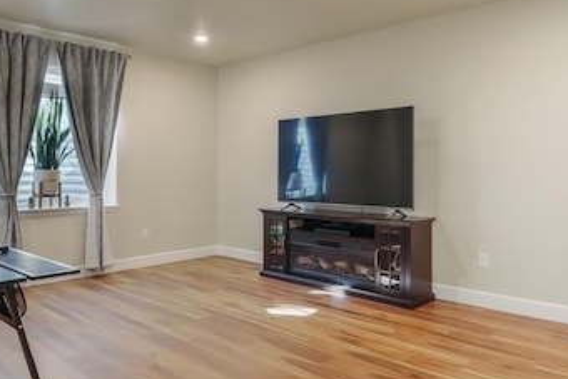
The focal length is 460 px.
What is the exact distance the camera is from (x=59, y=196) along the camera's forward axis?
4782mm

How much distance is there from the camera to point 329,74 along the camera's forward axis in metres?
5.10

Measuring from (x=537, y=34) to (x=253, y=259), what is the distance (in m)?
3.90

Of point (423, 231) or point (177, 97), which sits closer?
point (423, 231)

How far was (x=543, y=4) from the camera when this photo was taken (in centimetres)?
370

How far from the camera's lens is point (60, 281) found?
4857 mm

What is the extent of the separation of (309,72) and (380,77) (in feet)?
3.09

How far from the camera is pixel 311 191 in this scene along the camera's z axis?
4973 mm

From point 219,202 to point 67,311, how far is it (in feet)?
9.21

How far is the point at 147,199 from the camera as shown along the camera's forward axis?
561 cm

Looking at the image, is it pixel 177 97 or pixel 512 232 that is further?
pixel 177 97

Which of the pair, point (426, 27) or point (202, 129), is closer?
point (426, 27)

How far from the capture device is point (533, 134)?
379 cm

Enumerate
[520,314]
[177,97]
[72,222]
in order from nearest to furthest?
[520,314] → [72,222] → [177,97]

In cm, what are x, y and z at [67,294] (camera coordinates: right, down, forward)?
(-206, 99, 434)

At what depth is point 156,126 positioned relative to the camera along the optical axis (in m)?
5.66

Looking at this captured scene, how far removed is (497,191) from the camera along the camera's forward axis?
3990mm

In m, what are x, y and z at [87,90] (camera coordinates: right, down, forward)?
(-2.16, -1.08, 4.92)

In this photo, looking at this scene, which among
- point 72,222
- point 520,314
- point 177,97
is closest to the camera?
point 520,314

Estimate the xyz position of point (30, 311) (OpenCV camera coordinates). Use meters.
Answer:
(-2.13, 1.02, 3.84)

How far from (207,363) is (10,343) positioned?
1428 millimetres

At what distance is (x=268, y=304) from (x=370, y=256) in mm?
1062

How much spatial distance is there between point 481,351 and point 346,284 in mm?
1599
